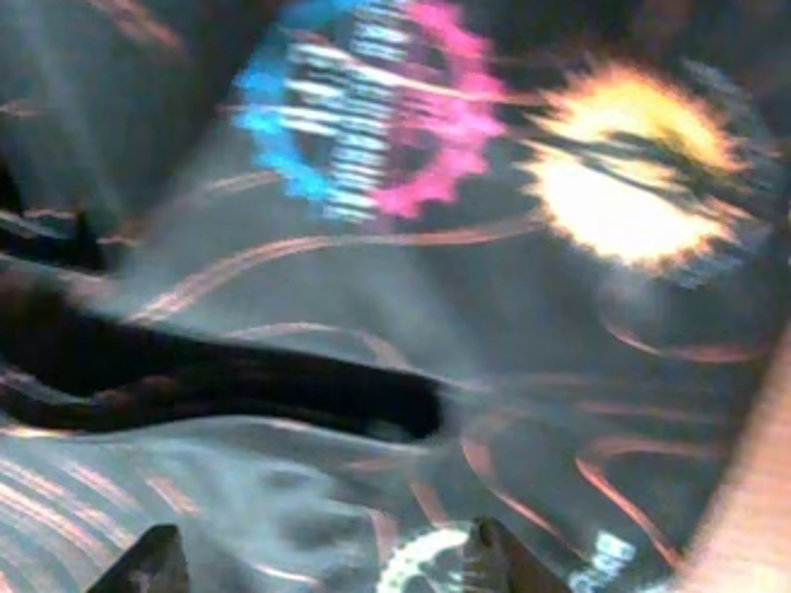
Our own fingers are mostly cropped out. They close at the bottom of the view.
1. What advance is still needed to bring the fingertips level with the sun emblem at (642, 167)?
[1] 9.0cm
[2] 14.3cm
1
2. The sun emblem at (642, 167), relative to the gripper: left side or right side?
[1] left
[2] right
2
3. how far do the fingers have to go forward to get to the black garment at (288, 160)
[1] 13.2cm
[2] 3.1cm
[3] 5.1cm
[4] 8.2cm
4
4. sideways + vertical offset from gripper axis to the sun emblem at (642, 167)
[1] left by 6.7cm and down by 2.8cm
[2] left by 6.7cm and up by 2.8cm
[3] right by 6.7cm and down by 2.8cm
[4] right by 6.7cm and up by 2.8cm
4
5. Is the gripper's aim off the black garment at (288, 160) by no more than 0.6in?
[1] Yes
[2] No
2
